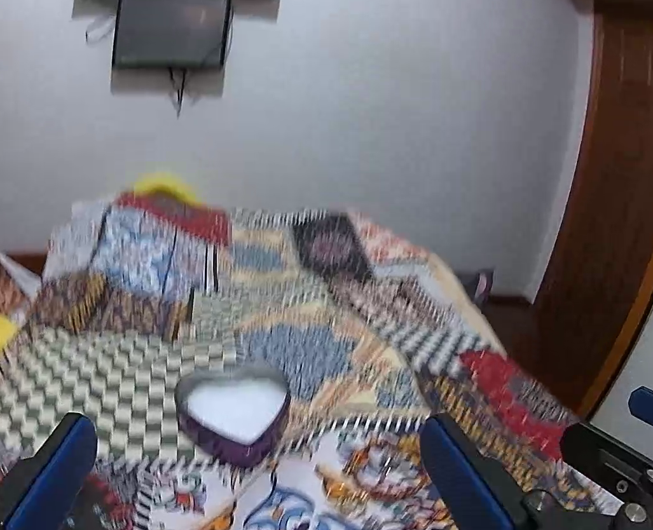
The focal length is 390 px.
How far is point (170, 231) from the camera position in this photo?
0.671 m

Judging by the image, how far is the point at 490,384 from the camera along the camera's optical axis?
416 mm

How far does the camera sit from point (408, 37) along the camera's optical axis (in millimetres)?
1416

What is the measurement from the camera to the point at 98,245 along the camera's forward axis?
0.542 metres

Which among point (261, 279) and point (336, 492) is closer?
point (336, 492)

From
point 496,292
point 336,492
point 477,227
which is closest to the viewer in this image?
point 336,492

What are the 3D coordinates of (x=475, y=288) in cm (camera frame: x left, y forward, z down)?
(-67.5, 166.5, 9.2)

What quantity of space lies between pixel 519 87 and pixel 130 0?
5.706ft

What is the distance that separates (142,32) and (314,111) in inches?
27.86

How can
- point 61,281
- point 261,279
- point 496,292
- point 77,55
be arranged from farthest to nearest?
point 496,292, point 77,55, point 261,279, point 61,281

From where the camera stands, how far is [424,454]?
0.352 feet

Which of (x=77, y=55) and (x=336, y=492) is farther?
(x=77, y=55)

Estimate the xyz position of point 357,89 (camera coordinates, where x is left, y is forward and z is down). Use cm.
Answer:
(-14.6, 145.6, -70.3)

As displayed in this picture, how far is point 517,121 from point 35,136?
2.149m

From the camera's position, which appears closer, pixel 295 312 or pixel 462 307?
pixel 295 312

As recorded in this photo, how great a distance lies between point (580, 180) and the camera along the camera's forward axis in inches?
71.35

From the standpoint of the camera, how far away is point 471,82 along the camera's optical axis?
1.579 metres

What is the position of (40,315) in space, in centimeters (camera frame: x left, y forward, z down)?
(39.6, 43.6, 6.3)

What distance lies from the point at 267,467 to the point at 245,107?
134.6cm

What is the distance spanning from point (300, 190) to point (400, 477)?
139.4 centimetres

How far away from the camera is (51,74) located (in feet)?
3.462

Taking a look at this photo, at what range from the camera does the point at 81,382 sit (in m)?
0.301

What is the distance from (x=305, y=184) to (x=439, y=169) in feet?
2.065
